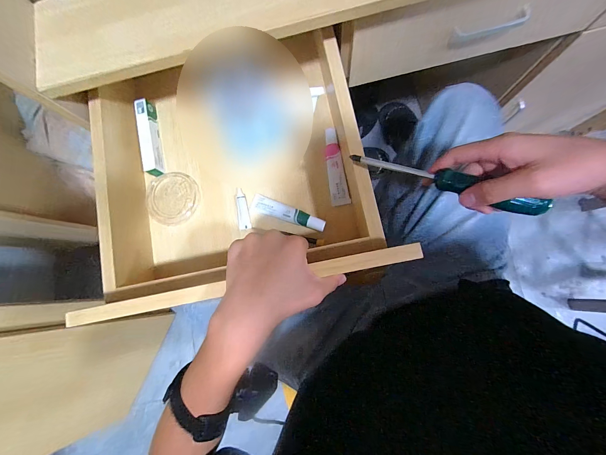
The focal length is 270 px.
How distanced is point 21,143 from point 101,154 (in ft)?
2.595

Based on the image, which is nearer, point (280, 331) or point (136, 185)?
point (136, 185)

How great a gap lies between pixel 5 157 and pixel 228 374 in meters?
1.084

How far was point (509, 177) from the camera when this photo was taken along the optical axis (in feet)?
0.762

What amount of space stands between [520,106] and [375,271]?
550mm

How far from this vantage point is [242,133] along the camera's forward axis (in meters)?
0.415

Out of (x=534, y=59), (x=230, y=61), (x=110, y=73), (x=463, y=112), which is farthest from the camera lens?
(x=534, y=59)

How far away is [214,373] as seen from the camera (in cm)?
23.6

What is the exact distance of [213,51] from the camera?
36.8cm

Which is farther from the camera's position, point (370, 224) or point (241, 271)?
point (370, 224)

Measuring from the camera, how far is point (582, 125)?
33.40 inches

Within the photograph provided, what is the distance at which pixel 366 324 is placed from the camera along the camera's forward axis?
1.355ft

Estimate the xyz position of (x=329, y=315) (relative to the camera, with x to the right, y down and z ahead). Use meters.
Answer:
(0.048, 0.159, 0.477)

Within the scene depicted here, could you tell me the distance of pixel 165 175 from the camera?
425 mm

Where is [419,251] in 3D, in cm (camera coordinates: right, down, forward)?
(11.9, 2.5, 27.0)

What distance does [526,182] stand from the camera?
0.224 meters

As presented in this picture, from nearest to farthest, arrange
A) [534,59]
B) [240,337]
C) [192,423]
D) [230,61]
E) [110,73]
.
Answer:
[240,337]
[192,423]
[110,73]
[230,61]
[534,59]

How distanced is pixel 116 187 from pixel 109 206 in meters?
0.035

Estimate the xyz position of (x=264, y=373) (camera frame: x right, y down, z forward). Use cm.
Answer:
(-4.3, 16.2, 29.5)

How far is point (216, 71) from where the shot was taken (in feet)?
1.262

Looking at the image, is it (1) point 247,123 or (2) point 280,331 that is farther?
(2) point 280,331

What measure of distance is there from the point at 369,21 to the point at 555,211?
2.992 feet

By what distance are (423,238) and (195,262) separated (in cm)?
37.7
